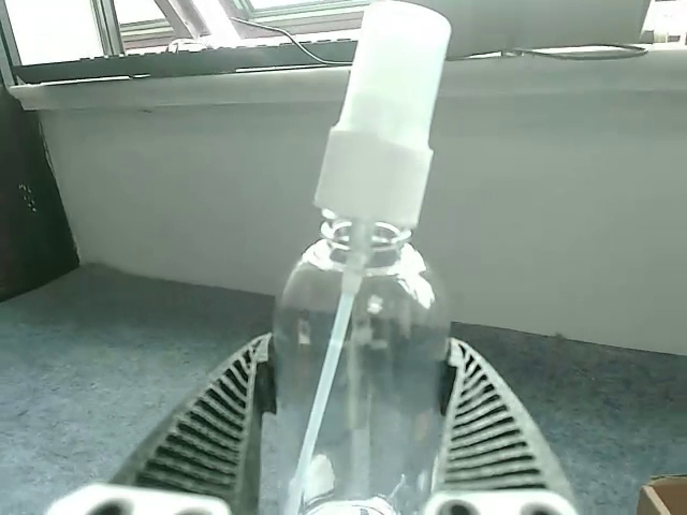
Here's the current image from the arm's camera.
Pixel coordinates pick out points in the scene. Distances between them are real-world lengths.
Point (279, 385) and point (177, 178): distance? Roughly is fine. Straight line: 56cm.
Point (333, 473) and point (253, 155): distance? Roughly is fine. Straight line: 48cm.
Point (532, 309) and point (278, 191): distance? Roughly is fine. Straight line: 31cm.
What is the distance between the camera and point (279, 385)? Roughly is fine. Close to 12cm.
Which has the larger distance to the camera, point (11, 427) or point (333, 473)? That would be point (11, 427).
Say whether point (177, 178) is located less than 100cm from the camera that shot this. Reply YES or NO. YES.
